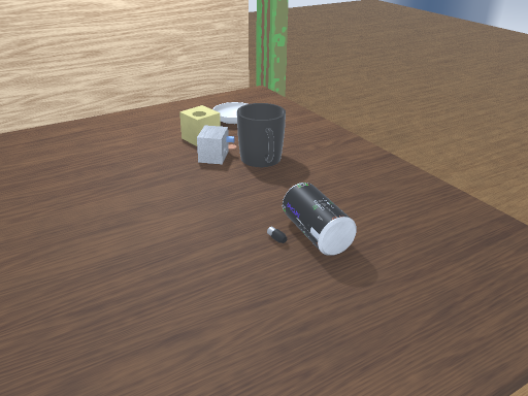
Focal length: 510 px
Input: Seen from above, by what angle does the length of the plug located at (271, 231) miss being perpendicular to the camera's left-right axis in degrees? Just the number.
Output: 40
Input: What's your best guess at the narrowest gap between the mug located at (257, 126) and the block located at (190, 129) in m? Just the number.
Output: 0.081
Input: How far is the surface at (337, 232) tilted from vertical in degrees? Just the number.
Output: 0
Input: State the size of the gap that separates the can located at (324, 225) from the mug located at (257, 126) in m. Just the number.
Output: 0.147
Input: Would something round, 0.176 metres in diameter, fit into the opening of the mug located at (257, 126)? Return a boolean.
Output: False
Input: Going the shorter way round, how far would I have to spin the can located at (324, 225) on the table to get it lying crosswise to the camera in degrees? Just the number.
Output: 65
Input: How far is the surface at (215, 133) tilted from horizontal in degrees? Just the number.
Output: 1
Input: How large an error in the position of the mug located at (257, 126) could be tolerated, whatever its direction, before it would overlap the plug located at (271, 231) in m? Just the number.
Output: 0.198
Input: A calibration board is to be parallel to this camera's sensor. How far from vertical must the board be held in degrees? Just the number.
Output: 31
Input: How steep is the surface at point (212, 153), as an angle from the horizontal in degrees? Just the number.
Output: 90
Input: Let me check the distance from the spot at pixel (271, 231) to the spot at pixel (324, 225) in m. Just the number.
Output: 0.098
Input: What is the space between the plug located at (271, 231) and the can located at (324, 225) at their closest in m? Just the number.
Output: 0.024
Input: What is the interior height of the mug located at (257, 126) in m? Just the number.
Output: 0.096
